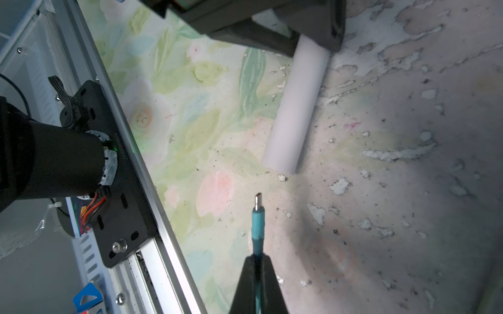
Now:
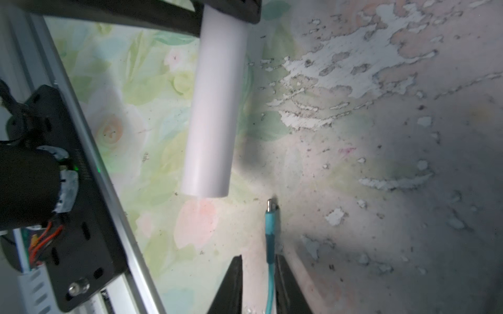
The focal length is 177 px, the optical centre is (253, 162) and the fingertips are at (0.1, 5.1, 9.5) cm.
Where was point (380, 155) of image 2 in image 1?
[384, 128]
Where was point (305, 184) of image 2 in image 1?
[312, 158]
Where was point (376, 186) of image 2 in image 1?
[380, 158]
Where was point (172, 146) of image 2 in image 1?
[194, 128]
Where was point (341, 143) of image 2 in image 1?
[346, 118]
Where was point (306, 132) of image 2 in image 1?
[313, 110]
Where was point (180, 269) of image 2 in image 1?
[201, 234]
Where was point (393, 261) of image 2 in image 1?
[395, 225]
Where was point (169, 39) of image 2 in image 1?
[191, 33]
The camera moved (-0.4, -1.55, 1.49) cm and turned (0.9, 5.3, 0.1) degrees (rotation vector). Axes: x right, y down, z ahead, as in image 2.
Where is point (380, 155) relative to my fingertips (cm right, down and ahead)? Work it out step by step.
Same point in image 1: (384, 128)
Lens distortion: small
Without the rotation = (384, 128) rotated by (-0.9, -5.3, -0.1) degrees = (360, 133)
Parallax in y = 133 - 155 = -22 px
Pixels from centre = 133 - 162 = -29 px
Depth = (focal length * move down - pixels from centre * move ahead) / parallax = (177 * (-1.55) - (-29) * 1.49) / (-22) = (-274.35 - (-43.21)) / (-22) = -231.14 / (-22) = 10.5 cm
Right of the camera = (x - centre x) * depth / focal length = (380 - 253) * 10.5 / 177 = 7.5 cm
Down from the camera = (y - centre y) * depth / focal length = (155 - 162) * 10.5 / 177 = -0.4 cm
From the fingertips = (right, down, depth) - fingertips = (7.5, -0.4, 10.5) - (0.1, 5.1, 9.5) = (7.4, -5.5, 1.0) cm
Between the fingers? no
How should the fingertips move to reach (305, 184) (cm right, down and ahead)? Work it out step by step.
Same point in image 1: (312, 158)
Lens distortion: small
Without the rotation = (312, 158) rotated by (-0.9, -5.3, -0.1) degrees = (294, 161)
Parallax in y = 161 - 184 = -23 px
Pixels from centre = 161 - 162 = -1 px
Depth = (focal length * move down - pixels from centre * move ahead) / parallax = (177 * (-1.55) - (-1) * 1.49) / (-23) = (-274.35 - (-1.49)) / (-23) = -272.86 / (-23) = 11.9 cm
Right of the camera = (x - centre x) * depth / focal length = (305 - 253) * 11.9 / 177 = 3.5 cm
Down from the camera = (y - centre y) * depth / focal length = (184 - 162) * 11.9 / 177 = 1.5 cm
From the fingertips = (right, down, depth) - fingertips = (3.5, 1.5, 11.9) - (0.1, 5.1, 9.5) = (3.4, -3.6, 2.4) cm
Between the fingers? no
